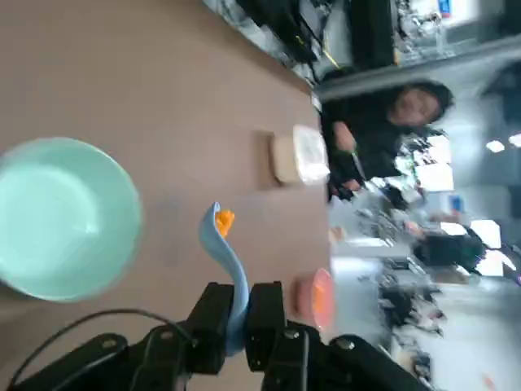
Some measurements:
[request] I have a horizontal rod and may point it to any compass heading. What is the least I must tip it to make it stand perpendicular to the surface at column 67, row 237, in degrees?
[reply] 88
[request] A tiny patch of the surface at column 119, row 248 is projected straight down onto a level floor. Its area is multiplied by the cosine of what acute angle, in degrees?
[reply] 70
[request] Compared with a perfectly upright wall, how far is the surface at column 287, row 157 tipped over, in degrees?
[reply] 8
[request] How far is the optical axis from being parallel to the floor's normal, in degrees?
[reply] 62
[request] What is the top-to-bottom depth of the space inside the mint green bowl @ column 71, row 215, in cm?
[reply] 4.2
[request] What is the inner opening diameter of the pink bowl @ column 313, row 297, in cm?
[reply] 12.7
